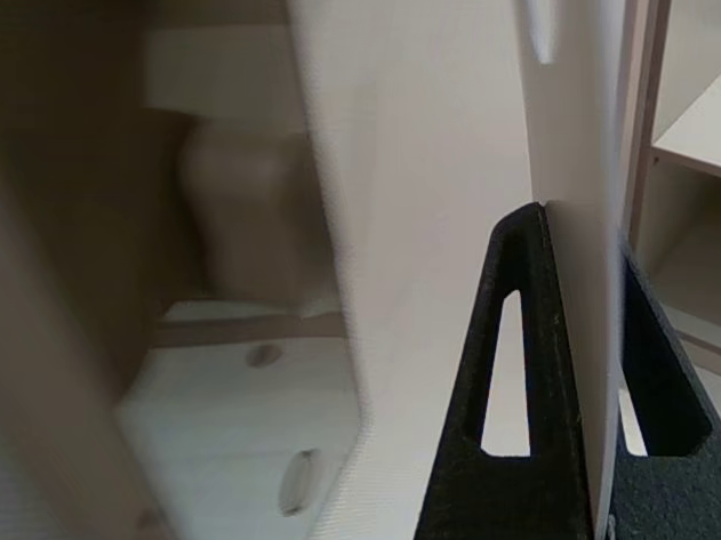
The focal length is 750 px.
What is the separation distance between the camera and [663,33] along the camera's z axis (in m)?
0.910

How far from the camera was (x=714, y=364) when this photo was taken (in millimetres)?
1197

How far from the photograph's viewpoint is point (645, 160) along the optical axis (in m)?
1.035

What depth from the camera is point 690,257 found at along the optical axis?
4.498 feet
